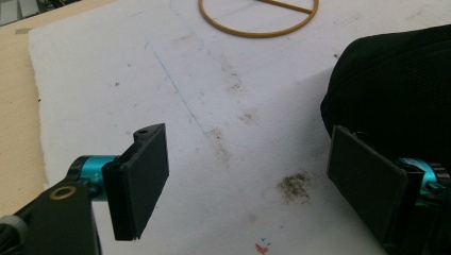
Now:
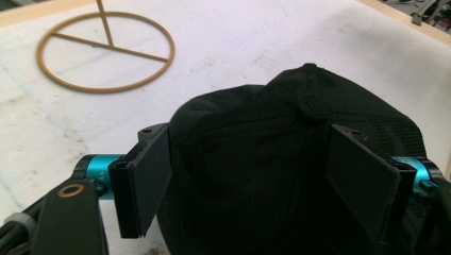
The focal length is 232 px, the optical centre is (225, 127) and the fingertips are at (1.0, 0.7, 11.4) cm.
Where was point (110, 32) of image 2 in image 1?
out of view
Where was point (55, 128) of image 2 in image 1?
[215, 62]
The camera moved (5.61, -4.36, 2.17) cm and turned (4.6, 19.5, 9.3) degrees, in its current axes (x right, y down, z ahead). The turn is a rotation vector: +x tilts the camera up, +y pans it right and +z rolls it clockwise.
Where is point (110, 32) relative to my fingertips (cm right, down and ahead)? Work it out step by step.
In image 1: out of view, so can't triangulate
Depth: about 28.6 cm
Right of the camera: about -14.4 cm
Down from the camera: about -11.9 cm
Offset = (right, down, depth) - fingertips = (-14.4, -11.9, 28.6) - (1.0, 0.7, 11.4) = (-15.4, -12.6, 17.2) cm
Between the fingers? no
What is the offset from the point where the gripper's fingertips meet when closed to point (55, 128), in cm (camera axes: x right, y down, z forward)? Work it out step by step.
In image 1: (215, 62)
Lens distortion: small
Corrected for the turn = (215, 62) rotated by (-4.6, -19.5, -9.3) degrees = (123, 87)
Parallax in x = 123 - 55 = 68 px
Pixels from centre = 123 - 225 = -102 px
Depth = (focal length * move right - pixels from centre * move ahead) / parallax = (232 * 5.61 - (-102) * 2.17) / 68 = (1301.52 - (-221.34)) / 68 = 1522.86 / 68 = 22.4 cm
Right of the camera: about -16.6 cm
Down from the camera: about 0.0 cm
Offset = (right, down, depth) - fingertips = (-16.6, 0.0, 22.4) - (1.0, 0.7, 11.4) = (-17.6, -0.7, 11.0) cm
Between the fingers? no
